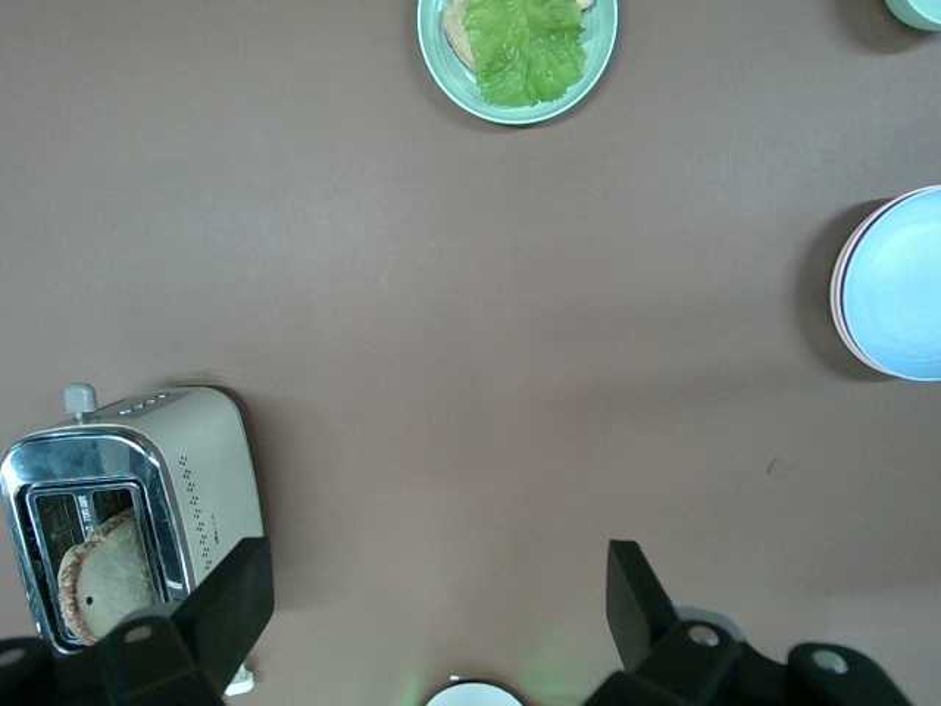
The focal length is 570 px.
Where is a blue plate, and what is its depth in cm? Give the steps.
Pixel: (900, 284)
Opposite edges: (885, 203), (885, 374)
Size in the image = 374 - 203 = 171 px
Actual size ≈ 17.8 cm
Depth = focal length · actual size / size in the image = 570 · 17.8 / 171 = 59.3 cm
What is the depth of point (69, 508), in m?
0.513
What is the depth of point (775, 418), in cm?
65.3
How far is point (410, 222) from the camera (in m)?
0.622
